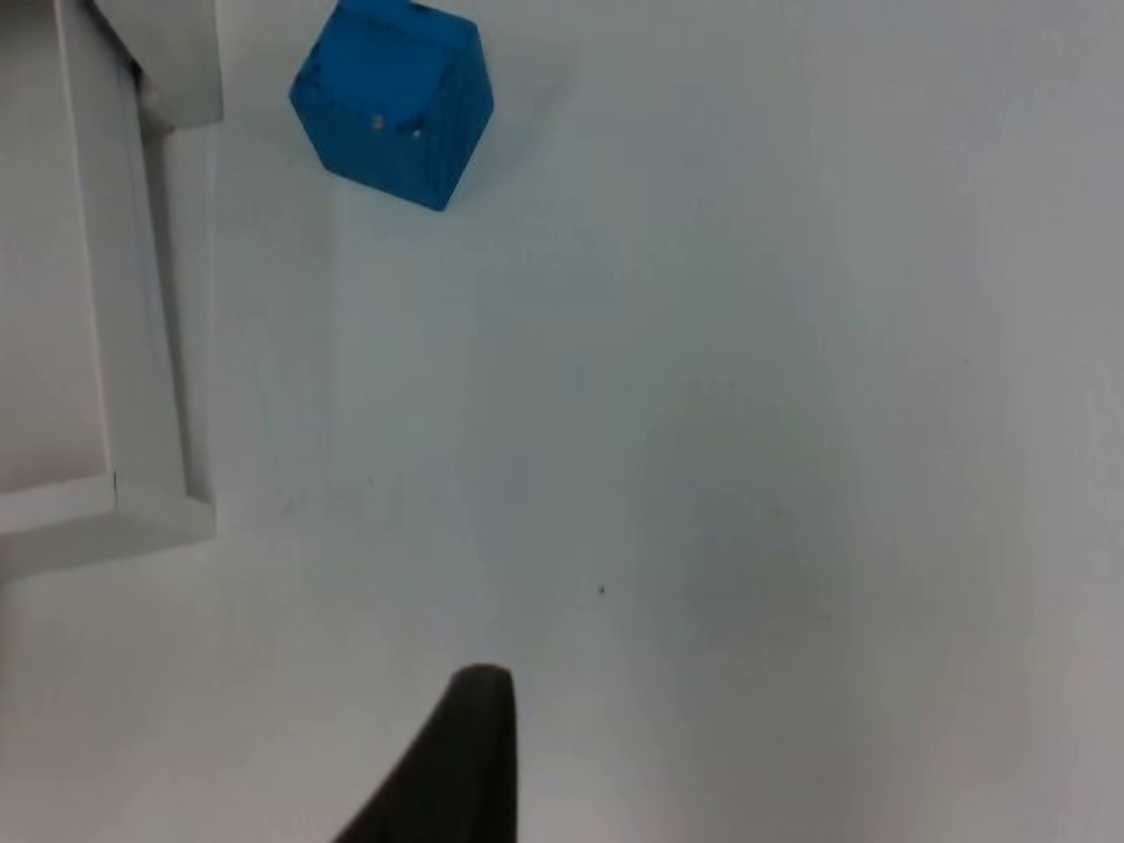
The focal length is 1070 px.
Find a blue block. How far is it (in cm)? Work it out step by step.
Pixel: (392, 88)
Edges: (307, 62), (483, 126)
Apparent size = √((483 − 307)² + (126 − 62)²) = 187 px
Physical size ≈ 6.8 cm
Depth = focal length × physical size / apparent size = 1070 × 6.8 / 187 = 38.9 cm
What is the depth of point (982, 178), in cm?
38.6
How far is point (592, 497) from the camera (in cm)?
36.1
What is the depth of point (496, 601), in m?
0.35
